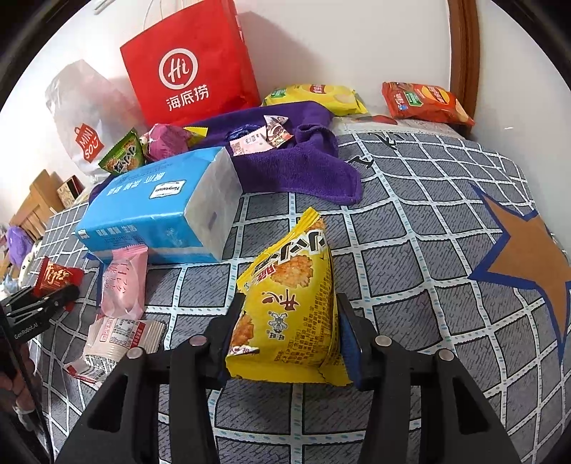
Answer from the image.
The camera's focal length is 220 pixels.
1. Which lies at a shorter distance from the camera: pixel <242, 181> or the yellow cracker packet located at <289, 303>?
the yellow cracker packet located at <289, 303>
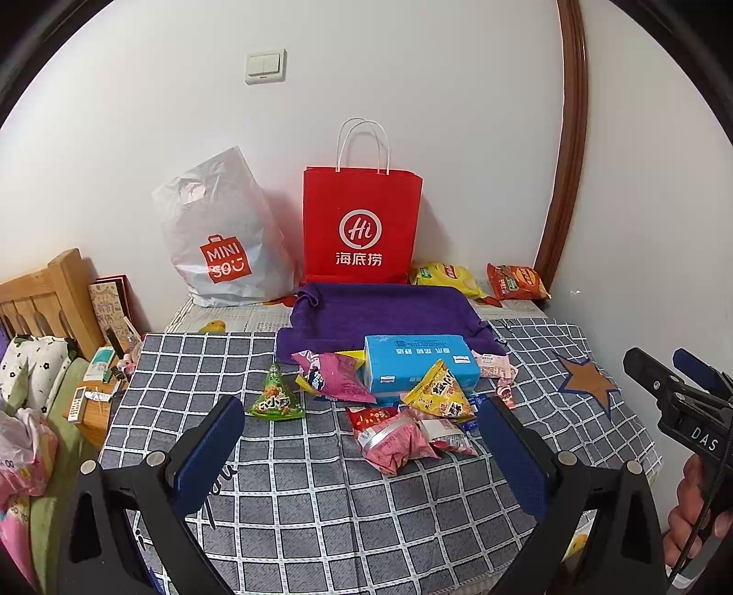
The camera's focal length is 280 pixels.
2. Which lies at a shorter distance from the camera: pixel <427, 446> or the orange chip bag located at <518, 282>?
pixel <427, 446>
